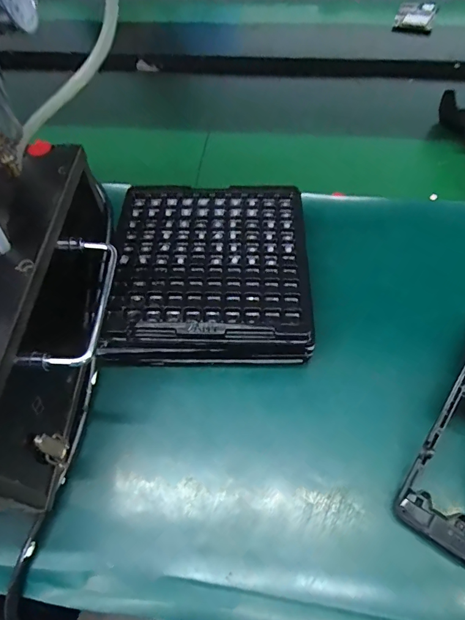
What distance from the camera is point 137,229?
13.66 inches

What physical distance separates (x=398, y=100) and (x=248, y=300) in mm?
503

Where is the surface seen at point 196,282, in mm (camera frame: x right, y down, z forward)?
(-29, -22, 312)

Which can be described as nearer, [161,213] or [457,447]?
[457,447]

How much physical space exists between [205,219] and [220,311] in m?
0.101

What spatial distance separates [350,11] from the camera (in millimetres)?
841

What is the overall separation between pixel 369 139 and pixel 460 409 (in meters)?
0.420

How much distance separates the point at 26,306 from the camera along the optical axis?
21.9 centimetres

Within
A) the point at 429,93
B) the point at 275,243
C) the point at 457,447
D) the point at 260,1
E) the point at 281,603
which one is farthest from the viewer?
the point at 260,1

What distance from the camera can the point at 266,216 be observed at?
353 mm

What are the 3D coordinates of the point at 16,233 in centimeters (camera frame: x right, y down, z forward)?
(-13.8, -4.9, 25.3)

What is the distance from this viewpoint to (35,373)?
0.237m

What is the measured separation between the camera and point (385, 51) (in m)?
0.736

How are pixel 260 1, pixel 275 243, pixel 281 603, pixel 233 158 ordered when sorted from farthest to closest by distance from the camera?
pixel 260 1 → pixel 233 158 → pixel 275 243 → pixel 281 603

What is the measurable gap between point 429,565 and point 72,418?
25.6cm

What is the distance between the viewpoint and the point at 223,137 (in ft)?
1.682

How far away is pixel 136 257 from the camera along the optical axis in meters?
0.329

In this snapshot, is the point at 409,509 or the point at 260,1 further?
the point at 260,1

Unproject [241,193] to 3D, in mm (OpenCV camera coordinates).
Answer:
(8, -107, 366)

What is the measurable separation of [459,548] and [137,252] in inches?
11.92

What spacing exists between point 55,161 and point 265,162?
0.340 m

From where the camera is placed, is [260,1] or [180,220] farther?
[260,1]

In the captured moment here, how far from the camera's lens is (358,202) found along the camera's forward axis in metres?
0.393
